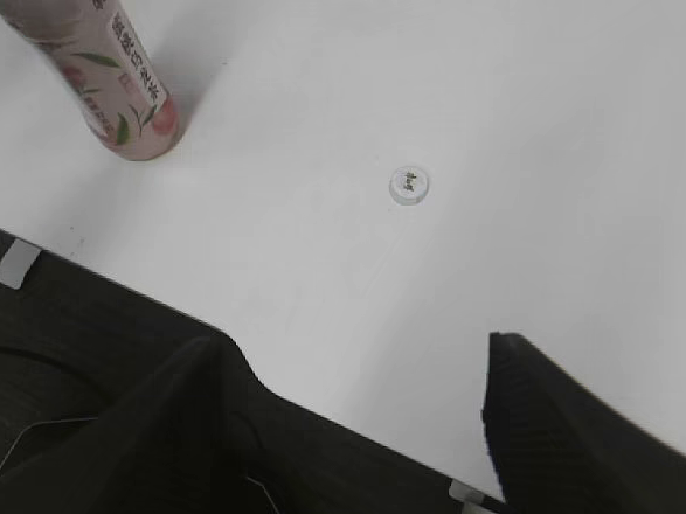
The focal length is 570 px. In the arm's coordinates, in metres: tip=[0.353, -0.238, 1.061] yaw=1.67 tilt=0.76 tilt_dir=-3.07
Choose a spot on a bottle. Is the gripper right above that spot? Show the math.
Bottle: pixel (88, 40)
Where the gripper would land: (332, 449)
Gap right in the image ≈ -0.147 m
Gap up in the image ≈ 0.218 m
Image right, in the arm's axes = (cos(yaw), sin(yaw)) = (cos(1.67), sin(1.67)) = (-0.099, 0.995)
Image up, in the arm's axes = (-sin(yaw), cos(yaw)) = (-0.995, -0.099)
Move = gap right × image right + gap up × image up = -0.147 × (-0.099, 0.995) + 0.218 × (-0.995, -0.099) = (-0.202, -0.168) m
Target = tip + move = (0.353, -0.238) + (-0.202, -0.168) = (0.151, -0.406) m
Distance to move = √((-0.202)² + (-0.168)²) = 0.263 m
Lined up (within 0.02 m)? 0.263 ≥ 0.02, so no
